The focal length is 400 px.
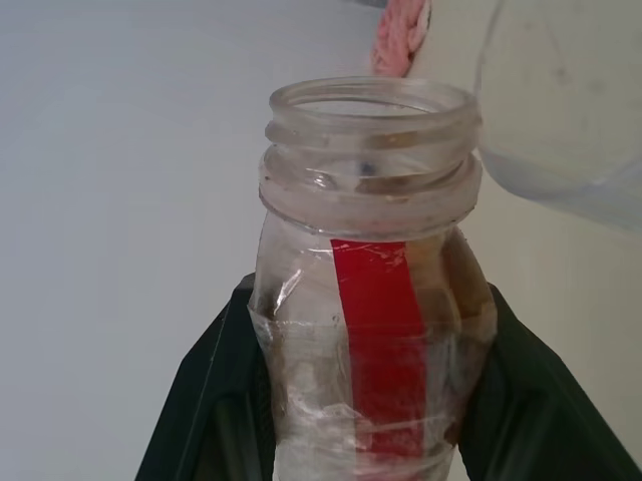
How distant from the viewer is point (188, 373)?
6.3 centimetres

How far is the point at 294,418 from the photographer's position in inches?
2.71

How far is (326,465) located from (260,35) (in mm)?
869

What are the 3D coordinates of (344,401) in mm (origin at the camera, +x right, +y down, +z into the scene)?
(4, 26, 65)

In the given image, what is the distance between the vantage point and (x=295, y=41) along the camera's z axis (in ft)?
2.642

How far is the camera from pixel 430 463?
0.234 feet

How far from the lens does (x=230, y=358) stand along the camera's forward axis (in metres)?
0.063

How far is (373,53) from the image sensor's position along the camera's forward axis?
2.445 feet

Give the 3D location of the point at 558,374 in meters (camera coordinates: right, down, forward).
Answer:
(0.038, 0.021, 0.063)

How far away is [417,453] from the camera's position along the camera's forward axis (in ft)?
0.228

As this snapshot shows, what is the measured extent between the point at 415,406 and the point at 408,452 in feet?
0.036

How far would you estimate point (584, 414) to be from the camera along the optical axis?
0.061 m

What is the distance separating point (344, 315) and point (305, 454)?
0.100ft

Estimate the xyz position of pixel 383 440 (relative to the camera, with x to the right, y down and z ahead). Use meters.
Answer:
(0.011, 0.034, 0.068)

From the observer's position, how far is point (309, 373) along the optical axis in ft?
0.211

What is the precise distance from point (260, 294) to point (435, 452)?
4.3 centimetres
